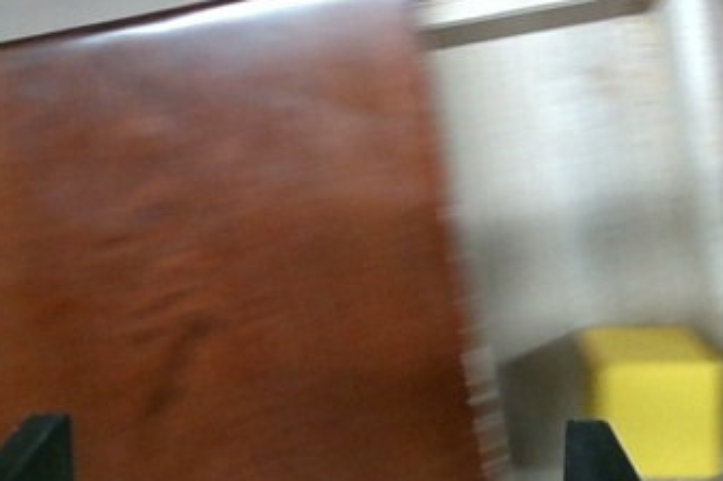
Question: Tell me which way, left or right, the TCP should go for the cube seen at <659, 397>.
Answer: Right, that's it.

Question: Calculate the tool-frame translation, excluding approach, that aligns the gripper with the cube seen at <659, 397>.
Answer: You'd move 12.6 centimetres right and 6.5 centimetres down.

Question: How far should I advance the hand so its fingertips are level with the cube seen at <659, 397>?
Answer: Roughly 17.0 centimetres.

